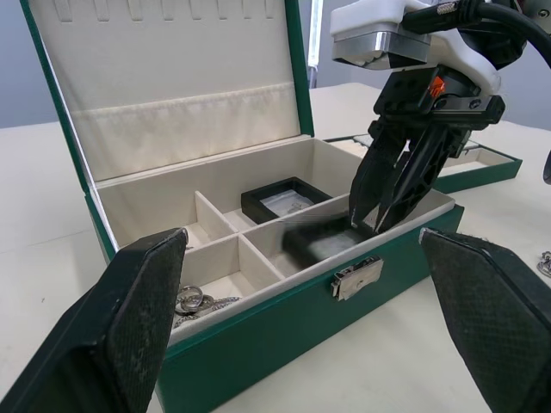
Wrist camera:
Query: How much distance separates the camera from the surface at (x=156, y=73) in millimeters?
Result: 277 millimetres
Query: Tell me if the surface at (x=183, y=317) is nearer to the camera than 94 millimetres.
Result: no
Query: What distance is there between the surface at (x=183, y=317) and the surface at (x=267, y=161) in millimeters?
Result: 166 millimetres
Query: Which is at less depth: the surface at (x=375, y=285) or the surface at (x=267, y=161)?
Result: the surface at (x=375, y=285)
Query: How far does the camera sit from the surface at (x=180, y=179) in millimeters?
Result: 280 millimetres
